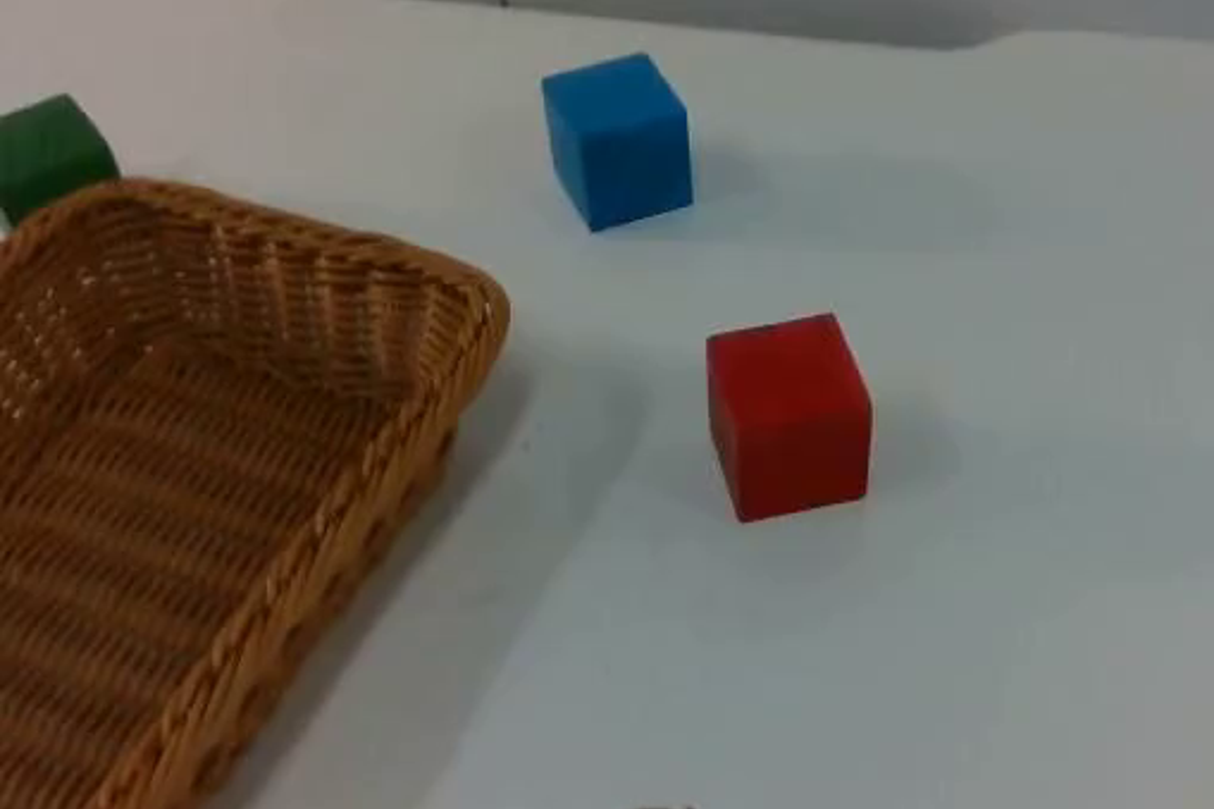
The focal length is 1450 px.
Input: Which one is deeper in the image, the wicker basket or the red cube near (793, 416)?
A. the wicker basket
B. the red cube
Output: A
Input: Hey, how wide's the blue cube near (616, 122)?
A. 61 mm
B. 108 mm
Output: A
